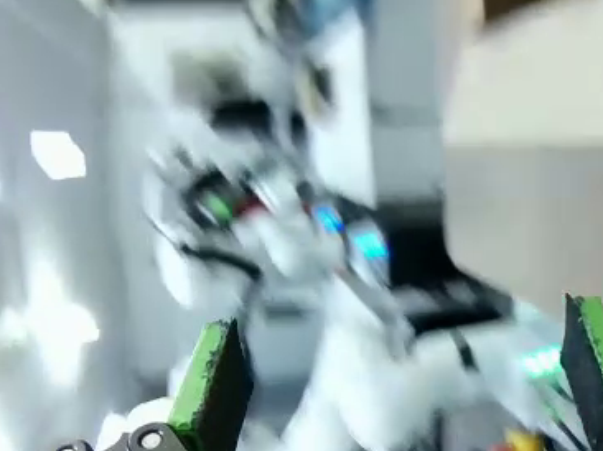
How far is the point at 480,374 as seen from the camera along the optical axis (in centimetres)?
91.5

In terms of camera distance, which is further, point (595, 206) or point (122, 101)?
point (122, 101)

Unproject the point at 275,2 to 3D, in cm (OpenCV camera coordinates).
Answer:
(-25.4, -193.2, 500.1)

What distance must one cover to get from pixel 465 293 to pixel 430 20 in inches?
70.67

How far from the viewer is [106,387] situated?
14.867 feet

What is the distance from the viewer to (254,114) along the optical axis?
18.087 ft

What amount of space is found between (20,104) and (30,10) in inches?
26.97

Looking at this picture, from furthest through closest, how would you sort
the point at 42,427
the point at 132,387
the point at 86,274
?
the point at 132,387, the point at 86,274, the point at 42,427

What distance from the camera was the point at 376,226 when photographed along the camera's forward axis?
200.4cm

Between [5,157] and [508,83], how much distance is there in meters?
3.209

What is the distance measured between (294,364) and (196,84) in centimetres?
273.6

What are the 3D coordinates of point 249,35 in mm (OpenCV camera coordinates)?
(-518, -1785, 5498)

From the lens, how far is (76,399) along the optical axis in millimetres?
3750

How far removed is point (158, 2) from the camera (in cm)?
528.5

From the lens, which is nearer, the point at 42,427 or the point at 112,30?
the point at 42,427

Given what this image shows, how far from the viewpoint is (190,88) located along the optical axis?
549.1cm

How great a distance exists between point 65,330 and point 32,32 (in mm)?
1981

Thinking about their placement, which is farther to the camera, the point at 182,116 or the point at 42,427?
the point at 182,116

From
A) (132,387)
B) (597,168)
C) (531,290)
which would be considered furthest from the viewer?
(132,387)

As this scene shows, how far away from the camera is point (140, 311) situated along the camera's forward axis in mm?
5670

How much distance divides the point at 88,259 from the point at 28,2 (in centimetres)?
200.7

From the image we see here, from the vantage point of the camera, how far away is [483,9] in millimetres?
616

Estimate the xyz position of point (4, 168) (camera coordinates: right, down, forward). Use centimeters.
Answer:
(-167.5, -28.9, 309.5)
